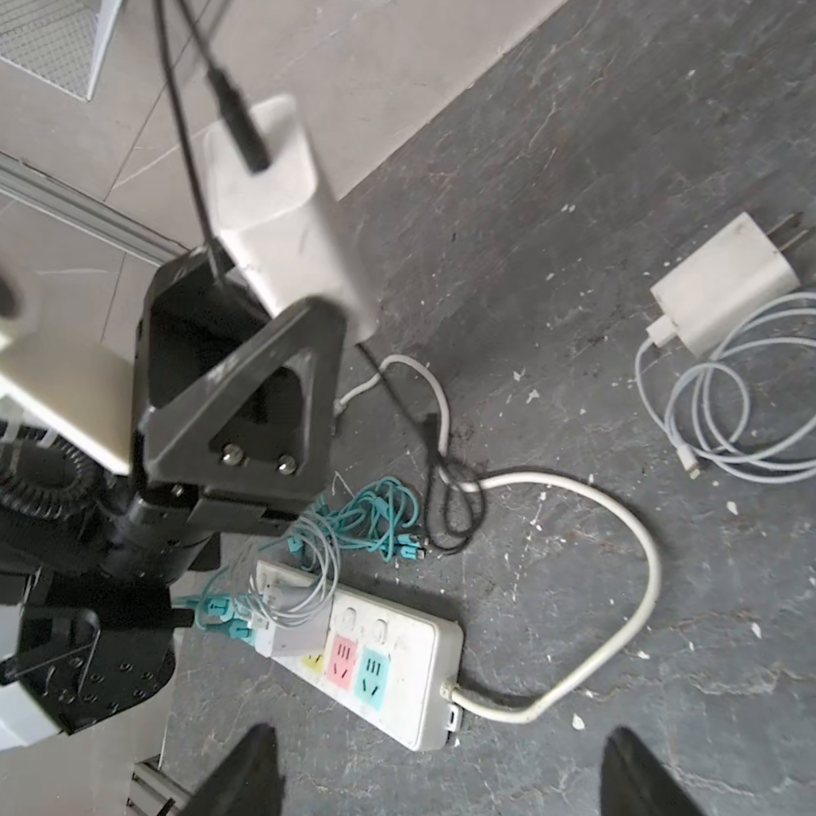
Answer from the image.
As seen in the photo, from the gripper the white power strip at pixel x=387, y=667 is off to the left.
Sideways direction for the white adapter at pixel x=276, y=220 to reach alignment with the gripper, in image terms: right.
Toward the white adapter at pixel x=276, y=220, the white power strip at pixel x=387, y=667 must move in the image in this vertical direction: up.
Camera depth of the white power strip at pixel x=387, y=667 relative to the white adapter at pixel x=276, y=220: farther.
